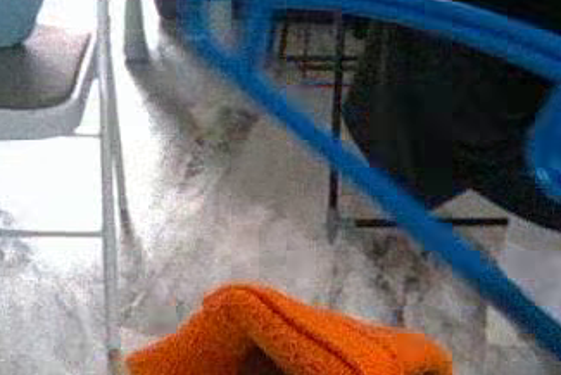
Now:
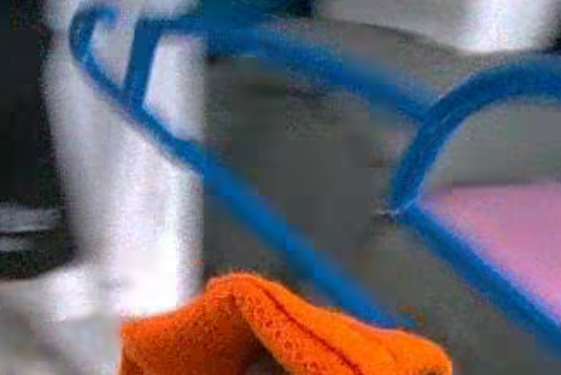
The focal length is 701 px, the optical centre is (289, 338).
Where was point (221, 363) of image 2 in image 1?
on the gripper
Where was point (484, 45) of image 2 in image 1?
out of view
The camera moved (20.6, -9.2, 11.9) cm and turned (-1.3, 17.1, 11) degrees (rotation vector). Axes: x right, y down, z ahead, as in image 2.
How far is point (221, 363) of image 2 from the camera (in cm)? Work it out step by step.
Match in image 1: it moves with the camera, so can't triangulate
Depth by eye ≈ 9.5 cm
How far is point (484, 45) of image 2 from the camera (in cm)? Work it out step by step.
Match in image 1: out of view, so can't triangulate
Depth by eye ≈ 100.9 cm
